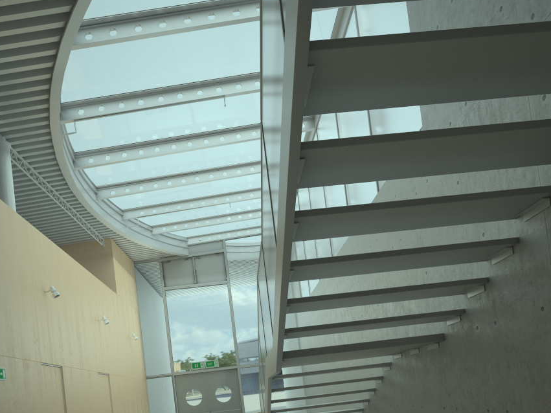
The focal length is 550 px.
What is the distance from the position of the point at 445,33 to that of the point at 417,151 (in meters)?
0.65

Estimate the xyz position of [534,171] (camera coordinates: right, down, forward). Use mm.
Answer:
(1554, -190, 3523)

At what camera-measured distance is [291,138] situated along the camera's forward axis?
2566mm

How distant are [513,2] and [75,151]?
8.28 meters

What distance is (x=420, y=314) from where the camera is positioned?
446 centimetres

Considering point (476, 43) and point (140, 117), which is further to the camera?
point (140, 117)

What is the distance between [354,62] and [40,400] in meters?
6.76

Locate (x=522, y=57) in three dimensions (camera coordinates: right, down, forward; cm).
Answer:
(101, -58, 255)

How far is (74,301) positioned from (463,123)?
301 inches

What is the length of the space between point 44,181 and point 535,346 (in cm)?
887

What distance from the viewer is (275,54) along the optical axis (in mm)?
3005

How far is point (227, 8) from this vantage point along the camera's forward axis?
7.69 m

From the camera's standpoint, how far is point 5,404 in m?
6.12

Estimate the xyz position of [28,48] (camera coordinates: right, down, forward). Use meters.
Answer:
(-2.76, -1.68, 6.90)

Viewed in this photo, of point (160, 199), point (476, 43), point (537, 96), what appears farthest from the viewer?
point (160, 199)

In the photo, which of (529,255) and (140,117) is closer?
(529,255)

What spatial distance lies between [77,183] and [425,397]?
25.3 ft

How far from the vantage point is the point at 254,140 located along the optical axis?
1158 cm

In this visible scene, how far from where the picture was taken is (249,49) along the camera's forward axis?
8690mm

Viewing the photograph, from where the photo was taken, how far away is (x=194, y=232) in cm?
1687

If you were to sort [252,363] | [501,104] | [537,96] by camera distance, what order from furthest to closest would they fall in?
[252,363] → [501,104] → [537,96]

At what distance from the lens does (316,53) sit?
7.65 feet

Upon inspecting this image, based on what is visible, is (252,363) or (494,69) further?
(252,363)
